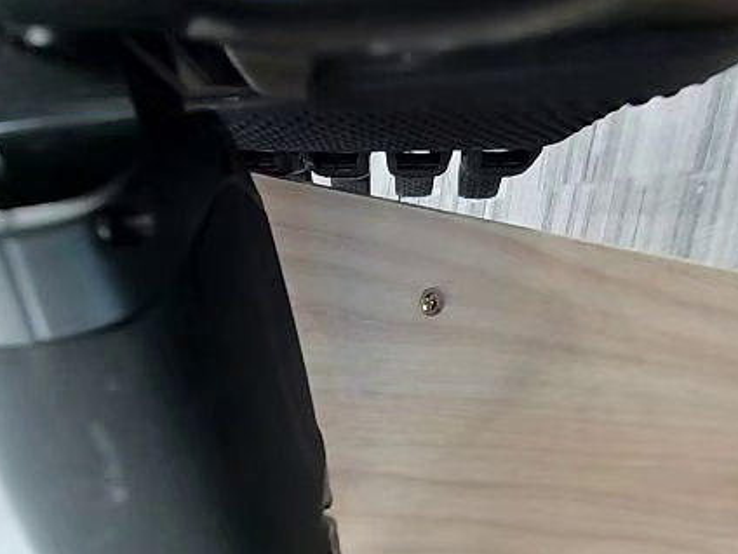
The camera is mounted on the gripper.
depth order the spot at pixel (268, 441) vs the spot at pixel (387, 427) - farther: spot at pixel (387, 427)
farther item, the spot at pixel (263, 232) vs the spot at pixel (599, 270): spot at pixel (599, 270)
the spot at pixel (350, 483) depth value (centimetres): 18.1
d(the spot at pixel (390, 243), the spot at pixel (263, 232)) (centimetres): 12.2
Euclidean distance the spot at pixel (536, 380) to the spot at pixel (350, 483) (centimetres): 8.5
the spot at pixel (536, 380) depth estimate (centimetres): 21.0
